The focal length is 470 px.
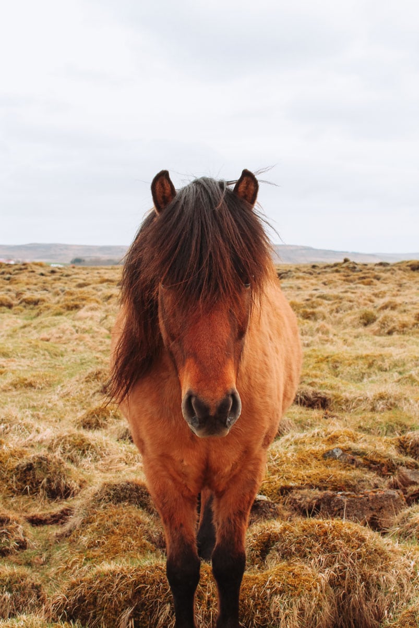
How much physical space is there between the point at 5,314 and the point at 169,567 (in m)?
15.7

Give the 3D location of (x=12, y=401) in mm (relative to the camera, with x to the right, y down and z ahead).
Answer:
(-3005, 1339, 7199)

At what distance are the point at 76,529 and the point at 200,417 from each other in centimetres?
240

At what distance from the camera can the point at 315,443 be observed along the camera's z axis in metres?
5.15

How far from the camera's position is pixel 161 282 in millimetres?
2354

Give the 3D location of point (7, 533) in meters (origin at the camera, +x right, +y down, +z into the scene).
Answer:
(-1.59, 1.73, 3.73)

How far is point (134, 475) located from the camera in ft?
15.1

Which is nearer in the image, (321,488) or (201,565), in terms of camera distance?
(201,565)

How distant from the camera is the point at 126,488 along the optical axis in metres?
4.20

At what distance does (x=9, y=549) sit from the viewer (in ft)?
11.8

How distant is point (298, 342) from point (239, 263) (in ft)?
10.7

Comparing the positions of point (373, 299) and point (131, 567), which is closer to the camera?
point (131, 567)

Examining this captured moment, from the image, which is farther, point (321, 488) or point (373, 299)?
point (373, 299)

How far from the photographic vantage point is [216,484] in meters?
2.74

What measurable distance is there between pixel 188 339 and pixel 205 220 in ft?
2.01

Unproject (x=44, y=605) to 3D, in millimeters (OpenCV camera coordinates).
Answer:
(-1009, 1786, 2891)

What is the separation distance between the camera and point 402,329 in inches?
459

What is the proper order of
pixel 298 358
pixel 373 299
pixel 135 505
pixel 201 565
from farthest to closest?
1. pixel 373 299
2. pixel 298 358
3. pixel 135 505
4. pixel 201 565

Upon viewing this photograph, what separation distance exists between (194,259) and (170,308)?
0.89 ft

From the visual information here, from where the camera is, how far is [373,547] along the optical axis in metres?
2.98

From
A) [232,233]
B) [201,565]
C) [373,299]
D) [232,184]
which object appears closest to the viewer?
[232,233]

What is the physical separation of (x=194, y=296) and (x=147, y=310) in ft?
1.93

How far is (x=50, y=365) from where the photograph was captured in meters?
9.55
